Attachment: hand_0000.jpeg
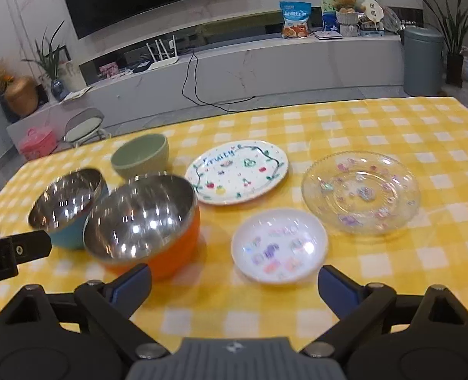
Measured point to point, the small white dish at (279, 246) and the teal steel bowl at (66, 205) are 299 millimeters apart.
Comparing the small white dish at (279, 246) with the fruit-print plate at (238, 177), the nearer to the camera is the small white dish.
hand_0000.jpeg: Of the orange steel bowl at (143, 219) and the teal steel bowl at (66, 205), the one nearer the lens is the orange steel bowl.
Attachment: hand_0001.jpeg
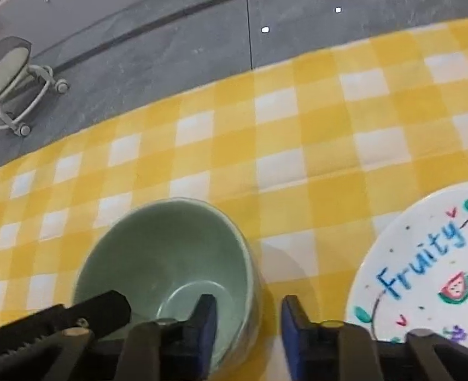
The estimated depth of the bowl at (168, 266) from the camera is 193 millimeters.
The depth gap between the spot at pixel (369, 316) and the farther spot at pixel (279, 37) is 791 millimeters.
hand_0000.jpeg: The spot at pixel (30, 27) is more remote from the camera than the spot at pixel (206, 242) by 1238 millimeters.
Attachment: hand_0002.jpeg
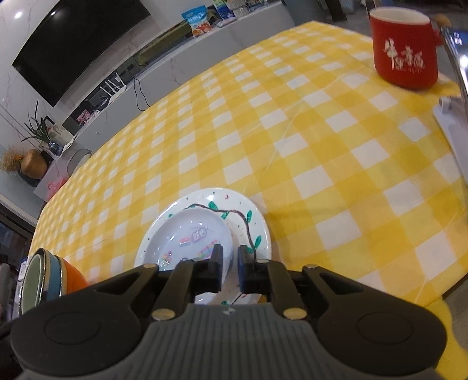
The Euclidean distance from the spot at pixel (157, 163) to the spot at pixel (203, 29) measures 1571 millimeters.
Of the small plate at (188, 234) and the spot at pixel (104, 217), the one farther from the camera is the spot at pixel (104, 217).
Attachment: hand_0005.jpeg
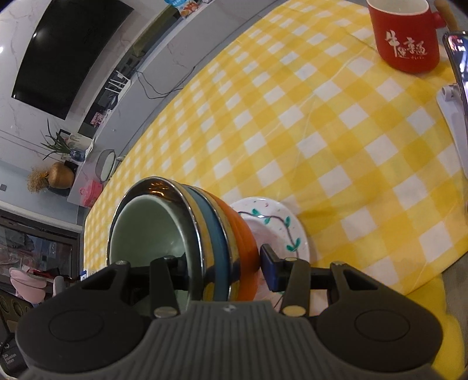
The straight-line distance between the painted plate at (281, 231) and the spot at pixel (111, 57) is 1928 millimeters.
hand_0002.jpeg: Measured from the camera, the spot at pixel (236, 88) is 382 millimeters away.
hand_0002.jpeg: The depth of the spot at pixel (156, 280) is 85 millimeters.
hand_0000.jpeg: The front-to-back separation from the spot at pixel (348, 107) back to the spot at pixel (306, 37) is 1020 millimeters.
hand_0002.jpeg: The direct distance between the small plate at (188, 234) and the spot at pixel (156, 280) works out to 106 millimeters.
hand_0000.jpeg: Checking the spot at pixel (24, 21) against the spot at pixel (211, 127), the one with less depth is the spot at pixel (211, 127).
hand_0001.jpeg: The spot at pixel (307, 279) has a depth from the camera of 206 millimeters.
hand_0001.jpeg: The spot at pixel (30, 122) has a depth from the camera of 1238 millimeters.
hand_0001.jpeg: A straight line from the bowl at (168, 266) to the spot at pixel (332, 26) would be 885 millimeters long.
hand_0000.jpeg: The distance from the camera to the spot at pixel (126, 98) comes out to 1723 millimeters.
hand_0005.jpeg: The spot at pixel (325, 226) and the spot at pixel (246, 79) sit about 315 millimeters from each other.
